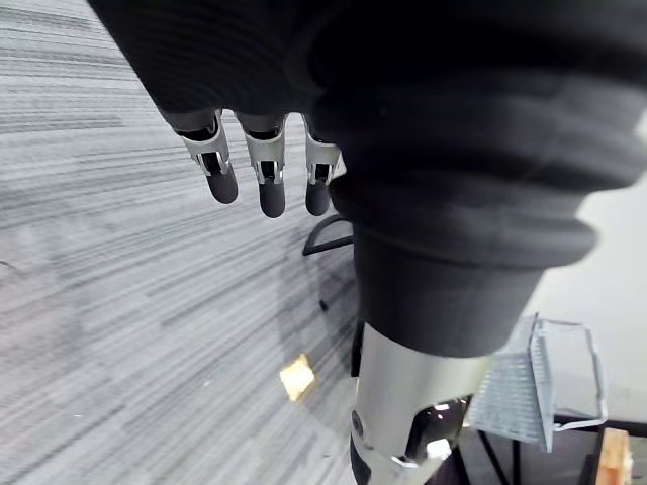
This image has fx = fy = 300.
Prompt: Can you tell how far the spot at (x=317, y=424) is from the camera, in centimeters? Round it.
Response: About 89 cm from the camera.

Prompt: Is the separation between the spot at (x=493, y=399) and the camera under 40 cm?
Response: No.

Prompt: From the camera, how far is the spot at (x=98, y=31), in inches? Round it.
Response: Estimated at 23 in.

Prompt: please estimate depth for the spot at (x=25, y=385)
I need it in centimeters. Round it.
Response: 45 cm from the camera.

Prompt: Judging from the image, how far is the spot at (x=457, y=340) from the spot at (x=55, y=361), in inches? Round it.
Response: The distance is about 25 in.

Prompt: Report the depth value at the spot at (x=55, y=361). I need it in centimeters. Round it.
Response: The depth is 48 cm.

